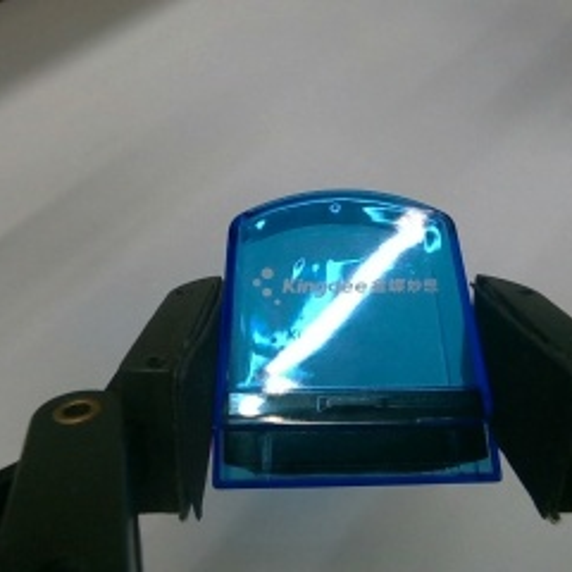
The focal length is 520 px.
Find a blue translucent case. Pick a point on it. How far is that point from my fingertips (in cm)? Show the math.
Where the fingertips would meet: pixel (337, 320), depth: about 11.4 cm
Blue translucent case: pixel (353, 396), depth: about 8.8 cm
Forward = object depth - fingertip depth = 8.8 - 11.4 = -2.6 cm
Right of the fingertips: about 0.1 cm
Down from the fingertips: about 1.1 cm
Total distance = sqrt(forward^2 + right^2 + down^2) = sqrt((-2.6)^2 + 0.1^2 + 1.1^2) = 2.8 cm
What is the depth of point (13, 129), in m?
0.203
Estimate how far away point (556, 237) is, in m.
0.211
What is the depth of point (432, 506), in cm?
15.9
